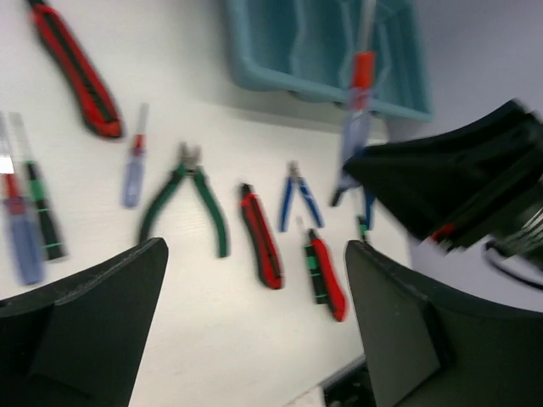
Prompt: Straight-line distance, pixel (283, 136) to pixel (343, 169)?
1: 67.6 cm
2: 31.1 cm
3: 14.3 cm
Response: 2

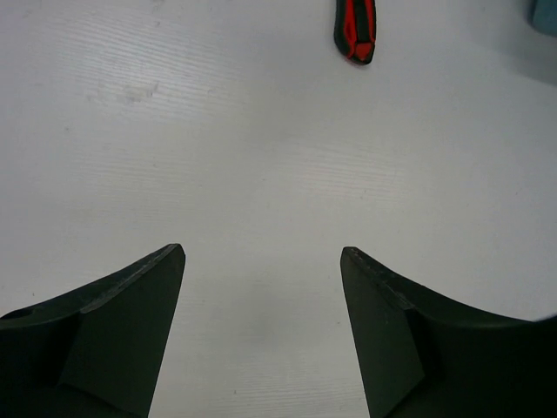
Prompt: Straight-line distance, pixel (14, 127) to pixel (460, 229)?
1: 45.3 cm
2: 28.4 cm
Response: 1

